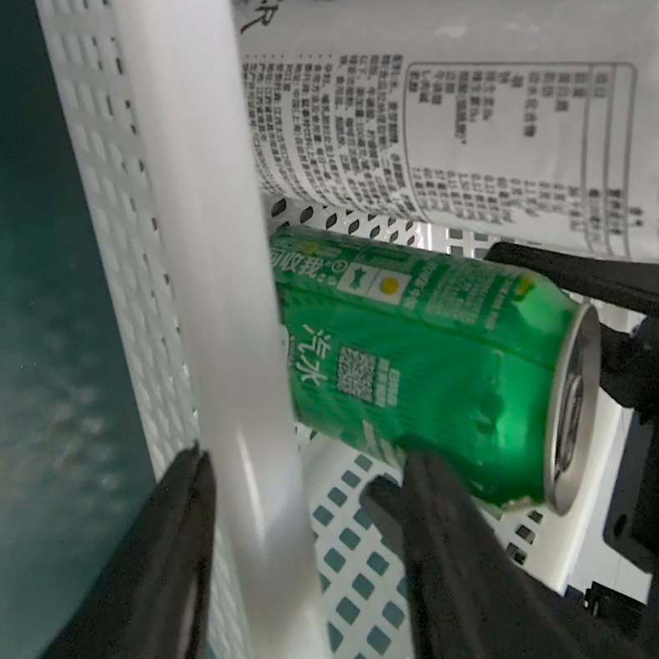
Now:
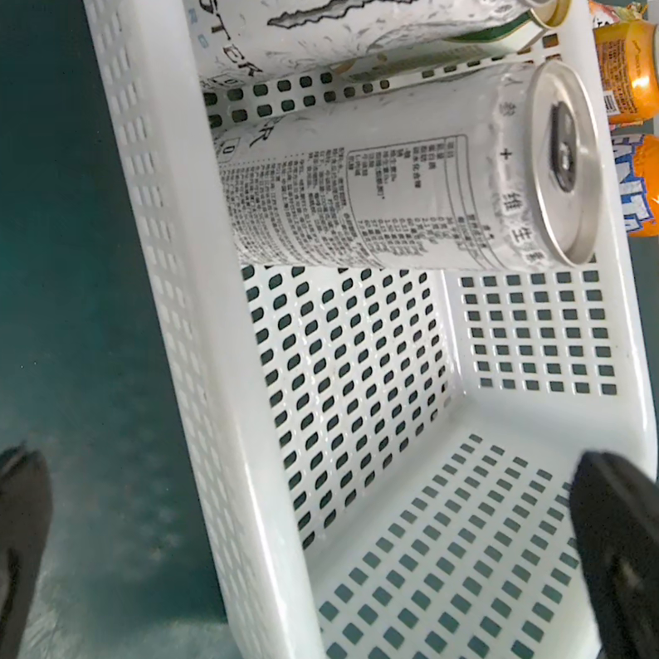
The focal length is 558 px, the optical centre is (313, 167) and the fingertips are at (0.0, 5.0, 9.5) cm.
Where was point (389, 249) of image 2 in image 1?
[452, 210]
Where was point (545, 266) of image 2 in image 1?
out of view
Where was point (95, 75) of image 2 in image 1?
out of view
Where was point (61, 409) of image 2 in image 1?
out of view
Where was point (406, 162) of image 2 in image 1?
[514, 93]
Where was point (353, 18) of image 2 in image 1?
out of view
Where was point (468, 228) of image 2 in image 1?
[602, 206]
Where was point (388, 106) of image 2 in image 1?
out of view
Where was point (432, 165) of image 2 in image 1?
[563, 105]
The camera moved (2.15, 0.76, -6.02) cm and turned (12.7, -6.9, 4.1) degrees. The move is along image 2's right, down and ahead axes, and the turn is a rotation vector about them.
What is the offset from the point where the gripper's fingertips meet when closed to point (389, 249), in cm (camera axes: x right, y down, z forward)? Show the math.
Same point in image 1: (452, 210)
Lens distortion: small
Without the rotation = (452, 210) rotated by (-12.7, 6.9, -4.1) degrees = (541, 329)
Parallax in x = 541 - 389 = 152 px
Pixels from centre = 541 - 313 = 228 px
Depth = (focal length × move right - pixels from centre × move ahead) / parallax = (558 × 2.15 - 228 × (-6.02)) / 152 = (1199.7 - (-1372.56)) / 152 = 2572.26 / 152 = 16.9 cm
Right of the camera ≈ 2.3 cm
Down from the camera ≈ 2.3 cm
Offset = (right, down, depth) - fingertips = (2.3, 2.3, 16.9) - (0.0, 5.0, 9.5) = (2.3, -2.7, 7.4) cm
Would closing now pinch that exact spot? no
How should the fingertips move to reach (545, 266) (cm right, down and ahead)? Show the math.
Same point in image 1: out of view, so can't triangulate
Estimated depth ≈ 14.7 cm
Right of the camera ≈ 6.1 cm
Down from the camera ≈ 2.4 cm
Offset = (right, down, depth) - fingertips = (6.1, 2.4, 14.7) - (0.0, 5.0, 9.5) = (6.1, -2.6, 5.2) cm
Would closing now pinch that exact spot? no
